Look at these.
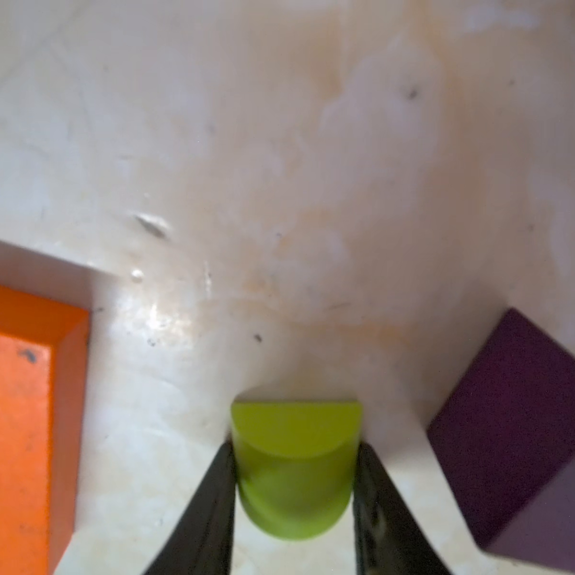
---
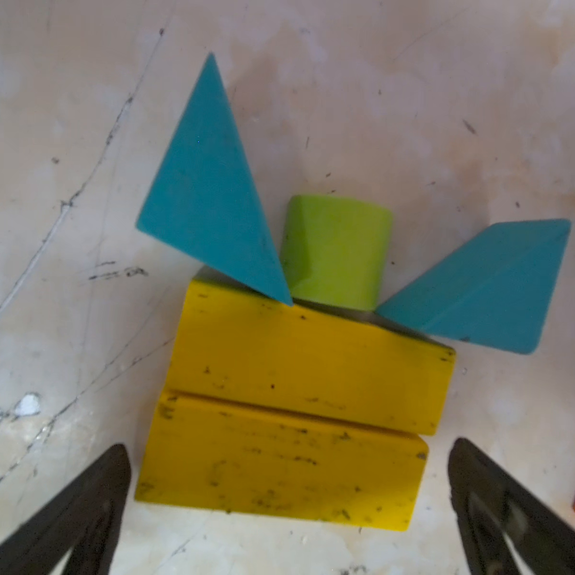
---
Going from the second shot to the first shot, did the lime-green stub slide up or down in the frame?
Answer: Down.
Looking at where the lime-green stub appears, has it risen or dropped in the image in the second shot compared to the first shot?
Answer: Risen.
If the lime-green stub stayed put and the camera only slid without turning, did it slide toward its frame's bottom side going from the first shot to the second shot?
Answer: Yes.
